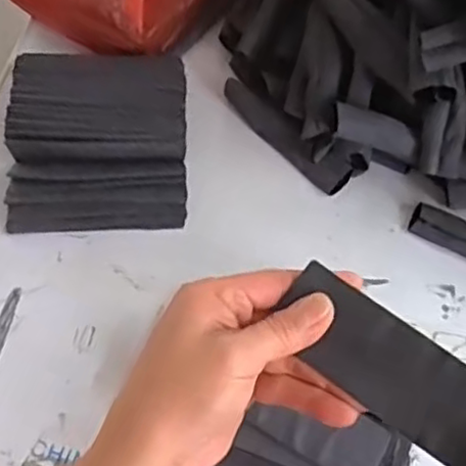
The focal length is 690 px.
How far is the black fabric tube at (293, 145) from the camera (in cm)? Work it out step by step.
Edges: (223, 89), (345, 185)
Physical size ≈ 14.5 cm
Apparent size = √((345 − 223)² + (185 − 89)²) = 155 px
Depth = focal length × physical size ÷ apparent size = 690 × 14.5 ÷ 155 = 64.5 cm
